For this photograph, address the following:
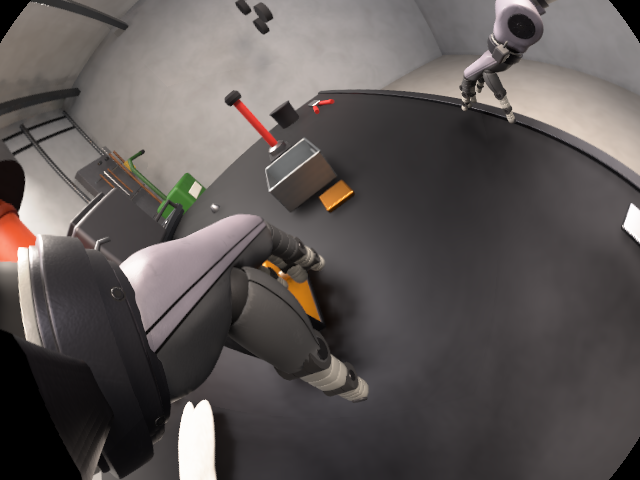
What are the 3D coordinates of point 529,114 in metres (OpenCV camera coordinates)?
(1.884, -1.129, 1.179)

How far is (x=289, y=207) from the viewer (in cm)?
56.9

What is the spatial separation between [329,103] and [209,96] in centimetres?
287.6

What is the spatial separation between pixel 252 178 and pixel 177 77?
127.51 inches

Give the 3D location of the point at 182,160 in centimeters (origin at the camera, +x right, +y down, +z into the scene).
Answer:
(-233.7, -135.1, 319.7)

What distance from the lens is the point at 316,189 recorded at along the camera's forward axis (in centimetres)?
56.0

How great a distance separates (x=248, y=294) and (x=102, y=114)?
4744 millimetres

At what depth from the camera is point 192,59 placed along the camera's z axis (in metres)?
2.29

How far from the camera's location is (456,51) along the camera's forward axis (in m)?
2.71

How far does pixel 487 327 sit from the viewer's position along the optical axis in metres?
0.19

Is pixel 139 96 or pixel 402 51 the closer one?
pixel 139 96

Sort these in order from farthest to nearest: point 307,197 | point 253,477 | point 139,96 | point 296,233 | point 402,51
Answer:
point 402,51 → point 139,96 → point 307,197 → point 296,233 → point 253,477

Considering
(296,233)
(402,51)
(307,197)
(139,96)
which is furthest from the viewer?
(402,51)

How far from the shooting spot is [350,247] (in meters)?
0.39

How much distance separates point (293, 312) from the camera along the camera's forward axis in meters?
0.08

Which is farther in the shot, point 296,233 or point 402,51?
point 402,51

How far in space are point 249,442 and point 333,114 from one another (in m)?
1.13

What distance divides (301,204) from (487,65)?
52.4cm

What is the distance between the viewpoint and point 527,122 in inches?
10.74

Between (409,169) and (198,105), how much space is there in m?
3.72

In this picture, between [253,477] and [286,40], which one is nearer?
[253,477]

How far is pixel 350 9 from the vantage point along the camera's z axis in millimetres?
2346

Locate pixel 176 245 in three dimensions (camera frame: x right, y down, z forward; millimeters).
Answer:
(-44, 2, 60)
